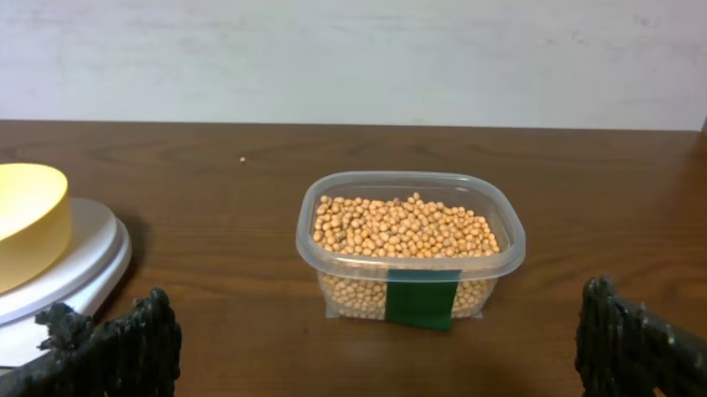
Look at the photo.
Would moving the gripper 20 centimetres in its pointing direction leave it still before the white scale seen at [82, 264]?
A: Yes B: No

B: No

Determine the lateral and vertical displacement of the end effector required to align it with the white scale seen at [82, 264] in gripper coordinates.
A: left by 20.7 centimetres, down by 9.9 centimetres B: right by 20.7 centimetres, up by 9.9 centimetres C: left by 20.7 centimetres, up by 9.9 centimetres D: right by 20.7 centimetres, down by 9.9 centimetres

A: left by 20.7 centimetres, down by 9.9 centimetres

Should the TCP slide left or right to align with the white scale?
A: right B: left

B: left

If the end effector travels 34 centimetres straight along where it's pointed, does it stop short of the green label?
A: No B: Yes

A: No

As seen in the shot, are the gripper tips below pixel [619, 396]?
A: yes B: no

B: no

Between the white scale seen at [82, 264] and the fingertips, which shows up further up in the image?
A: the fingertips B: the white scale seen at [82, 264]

B: the white scale seen at [82, 264]

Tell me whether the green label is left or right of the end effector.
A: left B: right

B: right

